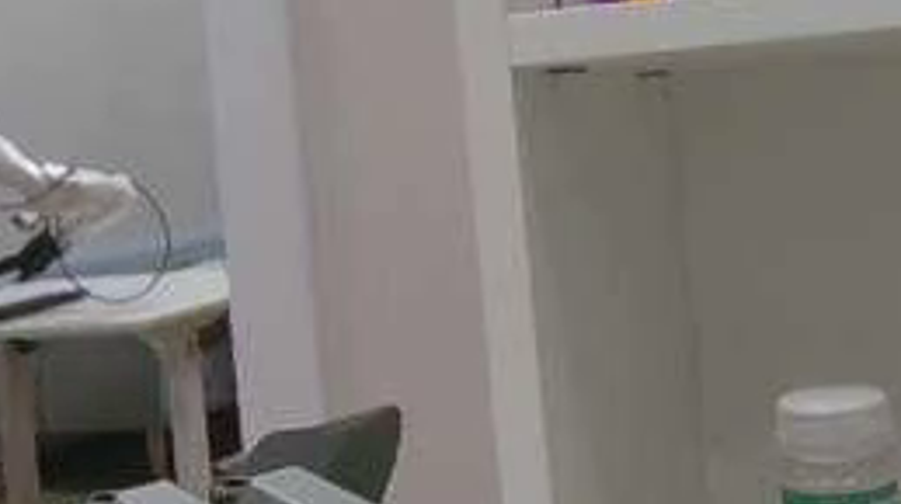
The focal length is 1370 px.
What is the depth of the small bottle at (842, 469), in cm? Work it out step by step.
True size ≈ 3.8 cm
Opposite edges: (779, 475), (890, 466)
Apparent size = √((890 − 779)² + (475 − 466)²) = 111 px
Depth = focal length × true size ÷ apparent size = 1370 × 3.8 ÷ 111 = 46.9 cm
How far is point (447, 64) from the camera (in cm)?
73.8
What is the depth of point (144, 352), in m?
4.366
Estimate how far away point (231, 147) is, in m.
0.760
